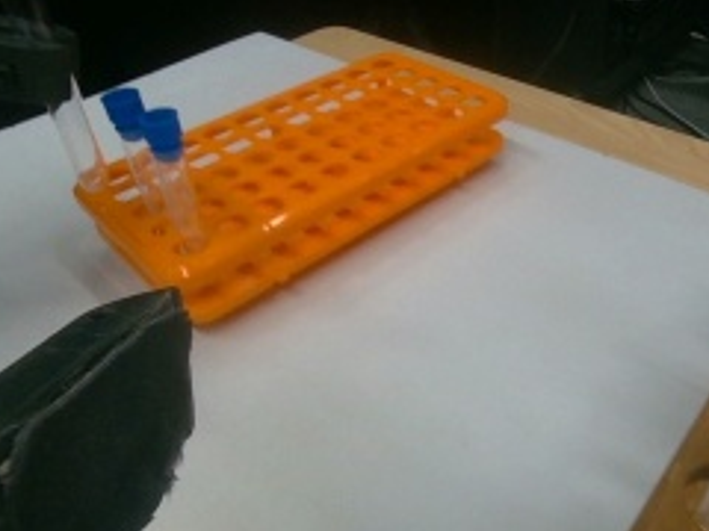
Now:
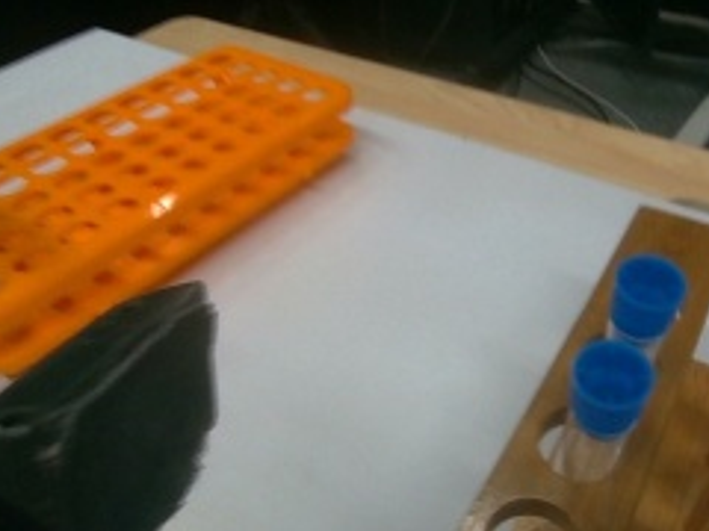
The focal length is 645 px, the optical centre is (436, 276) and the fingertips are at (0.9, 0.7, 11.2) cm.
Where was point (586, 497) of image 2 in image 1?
out of view
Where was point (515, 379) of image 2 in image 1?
[664, 382]
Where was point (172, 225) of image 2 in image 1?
[341, 209]
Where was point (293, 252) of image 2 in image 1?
[444, 244]
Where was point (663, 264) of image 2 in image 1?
out of view
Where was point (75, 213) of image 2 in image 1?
[260, 189]
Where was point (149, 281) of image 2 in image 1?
[318, 257]
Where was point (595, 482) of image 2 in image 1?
out of view
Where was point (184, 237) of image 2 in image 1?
[351, 220]
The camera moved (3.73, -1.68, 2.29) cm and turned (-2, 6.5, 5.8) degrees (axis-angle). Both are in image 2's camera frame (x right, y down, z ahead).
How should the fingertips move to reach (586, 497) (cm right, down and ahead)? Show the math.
Match in image 1: out of view, so can't triangulate
Depth ≈ 15.3 cm
Right of the camera = (x - centre x) * depth / focal length = (586 - 436) * 15.3 / 645 = 3.6 cm
Down from the camera = (y - centre y) * depth / focal length = (497 - 276) * 15.3 / 645 = 5.2 cm
Offset = (right, down, depth) - fingertips = (3.6, 5.2, 15.3) - (0.9, 0.7, 11.2) = (2.7, 4.5, 4.1) cm
Between the fingers? no
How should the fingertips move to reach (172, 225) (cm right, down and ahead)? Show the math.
Match in image 1: (341, 209)
Lens distortion: small
Corrected for the turn = (341, 209) rotated by (2, -6.5, -5.8) degrees = (257, 198)
Parallax in x = 257 - 172 = 85 px
Pixels from centre = 257 - 436 = -179 px
Depth = (focal length * move right - pixels from centre * move ahead) / parallax = (645 * 3.73 - (-179) * 2.29) / 85 = (2405.85 - (-409.91)) / 85 = 2815.76 / 85 = 33.1 cm
Right of the camera = (x - centre x) * depth / focal length = (172 - 436) * 33.1 / 645 = -13.5 cm
Down from the camera = (y - centre y) * depth / focal length = (225 - 276) * 33.1 / 645 = -2.6 cm
Offset = (right, down, depth) - fingertips = (-13.5, -2.6, 33.1) - (0.9, 0.7, 11.2) = (-14.4, -3.3, 21.9) cm
Between the fingers? no
